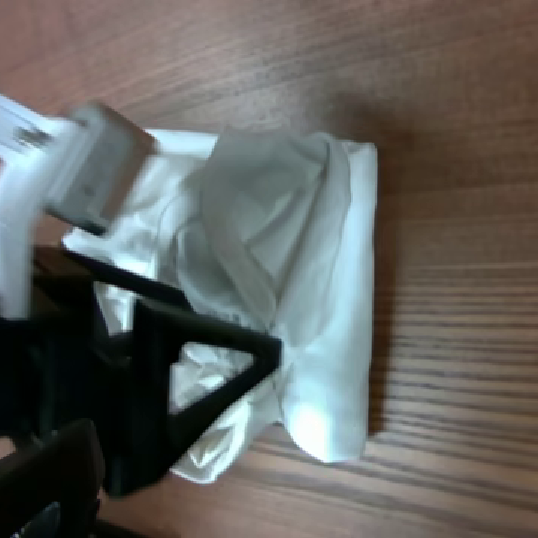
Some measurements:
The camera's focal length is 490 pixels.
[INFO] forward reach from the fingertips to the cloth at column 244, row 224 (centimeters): 14.8
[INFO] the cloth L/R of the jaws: left
